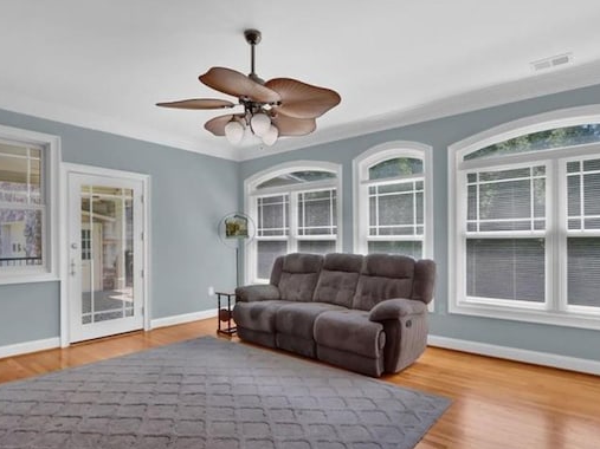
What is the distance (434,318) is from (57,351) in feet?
13.7

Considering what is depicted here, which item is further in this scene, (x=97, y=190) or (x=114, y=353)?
(x=97, y=190)

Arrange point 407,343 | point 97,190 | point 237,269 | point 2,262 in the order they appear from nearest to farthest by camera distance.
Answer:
point 407,343 → point 2,262 → point 97,190 → point 237,269

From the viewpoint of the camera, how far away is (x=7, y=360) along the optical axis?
372cm

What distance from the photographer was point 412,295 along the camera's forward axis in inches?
145

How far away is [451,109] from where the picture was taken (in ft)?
13.2

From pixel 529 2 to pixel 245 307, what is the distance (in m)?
3.66

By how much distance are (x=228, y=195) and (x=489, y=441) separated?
4.96 m

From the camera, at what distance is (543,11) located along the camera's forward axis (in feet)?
7.83

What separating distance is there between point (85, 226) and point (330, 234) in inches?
121

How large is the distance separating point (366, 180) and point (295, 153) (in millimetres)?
1292

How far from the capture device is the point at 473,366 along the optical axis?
340 cm

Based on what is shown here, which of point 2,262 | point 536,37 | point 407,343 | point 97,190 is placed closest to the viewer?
point 536,37

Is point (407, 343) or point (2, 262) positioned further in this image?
point (2, 262)

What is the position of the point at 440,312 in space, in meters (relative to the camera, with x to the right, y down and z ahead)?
(1.58, 0.99, 4.07)

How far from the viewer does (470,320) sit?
3.85m

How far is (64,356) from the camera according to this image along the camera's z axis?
12.7 ft

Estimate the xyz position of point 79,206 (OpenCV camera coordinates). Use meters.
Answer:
(-2.59, -0.21, 4.45)

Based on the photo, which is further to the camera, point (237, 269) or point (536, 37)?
point (237, 269)

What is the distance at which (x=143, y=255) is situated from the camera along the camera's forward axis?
5.00 metres

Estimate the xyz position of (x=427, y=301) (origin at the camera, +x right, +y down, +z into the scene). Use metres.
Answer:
(1.28, 0.78, 3.64)

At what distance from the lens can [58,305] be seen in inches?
167

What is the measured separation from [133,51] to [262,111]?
49.8 inches
